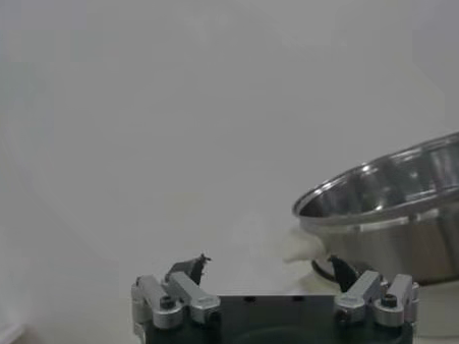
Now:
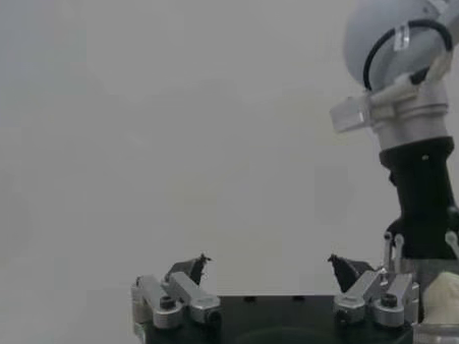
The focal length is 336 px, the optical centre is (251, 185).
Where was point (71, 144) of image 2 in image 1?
[5, 73]
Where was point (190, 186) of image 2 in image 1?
[140, 119]
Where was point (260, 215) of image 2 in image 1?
[211, 146]
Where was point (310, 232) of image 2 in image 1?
[261, 162]
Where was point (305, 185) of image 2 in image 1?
[256, 116]
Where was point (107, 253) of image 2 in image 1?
[57, 189]
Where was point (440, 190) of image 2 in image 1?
moved
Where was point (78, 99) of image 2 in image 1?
[7, 22]
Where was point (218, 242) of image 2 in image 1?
[171, 174]
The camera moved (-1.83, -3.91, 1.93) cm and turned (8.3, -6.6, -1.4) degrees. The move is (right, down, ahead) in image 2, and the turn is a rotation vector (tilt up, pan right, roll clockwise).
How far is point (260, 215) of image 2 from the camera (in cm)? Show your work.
In image 1: (211, 146)
Lens distortion: small
Corrected for the turn = (211, 146) rotated by (-8.3, 6.6, 1.4) degrees = (250, 195)
Parallax in y = 195 − 215 = -20 px
Pixels from centre = 195 − 185 = 10 px
Depth = (focal length × move down − pixels from centre × move ahead) / parallax = (336 × (-3.91) − 10 × 1.93) / (-20) = (-1313.76 − 19.3) / (-20) = -1333.06 / (-20) = 66.7 cm
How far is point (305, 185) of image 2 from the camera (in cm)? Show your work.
In image 1: (256, 116)
Lens distortion: small
Corrected for the turn = (256, 116) rotated by (-8.3, 6.6, 1.4) degrees = (296, 166)
Parallax in y = 166 − 185 = -19 px
Pixels from centre = 166 − 185 = -19 px
Depth = (focal length × move down − pixels from centre × move ahead) / parallax = (336 × (-3.91) − (-19) × 1.93) / (-19) = (-1313.76 − (-36.67)) / (-19) = -1277.09 / (-19) = 67.2 cm
